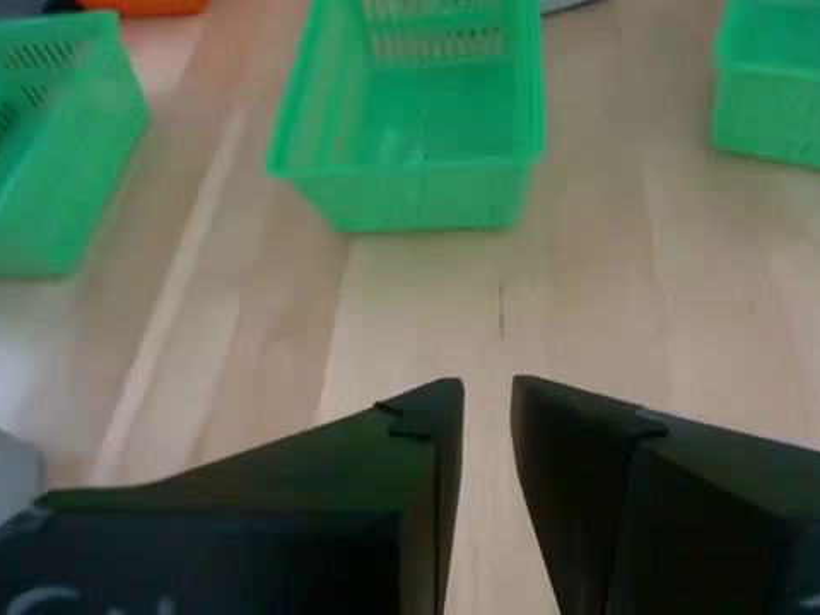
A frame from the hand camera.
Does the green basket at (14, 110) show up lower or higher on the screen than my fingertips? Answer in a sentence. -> The green basket at (14, 110) is higher in the picture.
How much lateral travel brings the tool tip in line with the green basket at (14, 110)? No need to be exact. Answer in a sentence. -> Measured left/right from the fingertips, the green basket at (14, 110) sits 29 cm to the left.
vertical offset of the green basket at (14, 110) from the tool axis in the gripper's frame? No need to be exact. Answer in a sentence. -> The up/down move of the end effector in its own frame that lines it up with the green basket at (14, 110) is 6 cm up.
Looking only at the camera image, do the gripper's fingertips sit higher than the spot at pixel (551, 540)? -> Yes.
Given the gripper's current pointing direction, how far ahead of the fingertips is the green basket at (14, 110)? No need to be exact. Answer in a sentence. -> Ignoring sideways offset, the green basket at (14, 110) is ahead of the fingertips along the tool axis by 28 cm.
